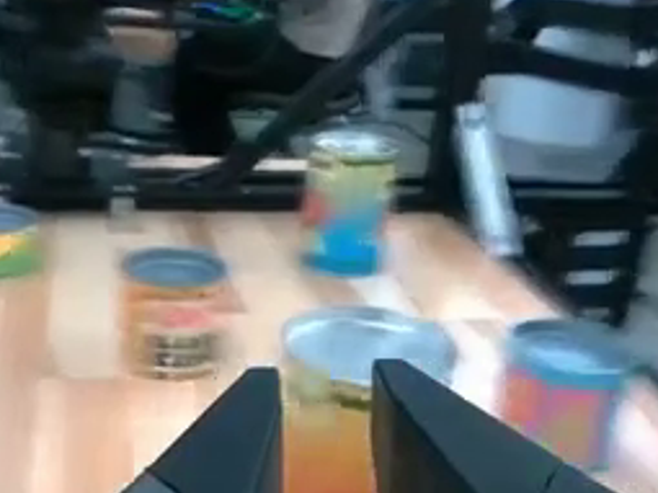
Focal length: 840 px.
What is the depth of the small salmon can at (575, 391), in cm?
40.3
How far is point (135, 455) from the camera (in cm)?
41.4
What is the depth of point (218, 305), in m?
0.488
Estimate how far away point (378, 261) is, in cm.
67.4
